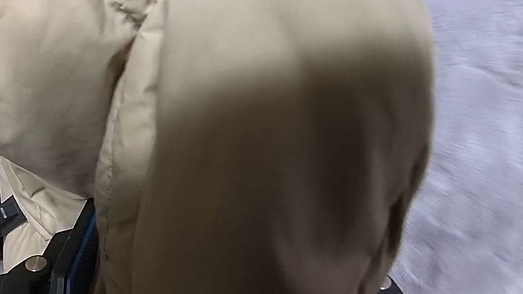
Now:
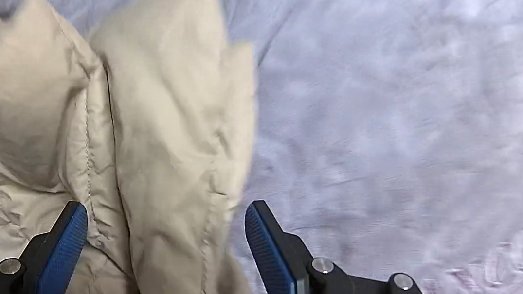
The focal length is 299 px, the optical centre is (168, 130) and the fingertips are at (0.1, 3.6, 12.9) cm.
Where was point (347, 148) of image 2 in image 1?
[455, 151]
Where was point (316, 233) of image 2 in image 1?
[411, 247]
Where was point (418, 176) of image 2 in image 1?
[522, 197]
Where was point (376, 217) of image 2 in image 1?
[474, 241]
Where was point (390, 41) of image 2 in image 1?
[505, 19]
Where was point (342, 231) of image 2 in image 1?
[436, 249]
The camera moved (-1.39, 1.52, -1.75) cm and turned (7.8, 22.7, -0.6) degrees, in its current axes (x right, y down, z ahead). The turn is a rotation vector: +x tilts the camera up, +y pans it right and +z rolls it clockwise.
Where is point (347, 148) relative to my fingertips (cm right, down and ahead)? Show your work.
In image 1: (455, 151)
Lens distortion: too large to triangulate
Estimated depth ≈ 14.0 cm
Right of the camera ≈ 9.6 cm
Down from the camera ≈ 1.0 cm
Offset = (right, down, depth) − fingertips = (9.6, 1.0, 14.0) − (0.1, 3.6, 12.9) = (9.5, -2.6, 1.1) cm
Between the fingers? no
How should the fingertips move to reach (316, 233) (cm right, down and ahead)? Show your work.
In image 1: (411, 247)
Lens distortion: too large to triangulate
Estimated depth ≈ 14.3 cm
Right of the camera ≈ 8.1 cm
Down from the camera ≈ 5.7 cm
Offset = (right, down, depth) − fingertips = (8.1, 5.7, 14.3) − (0.1, 3.6, 12.9) = (8.0, 2.1, 1.4) cm
Between the fingers? no
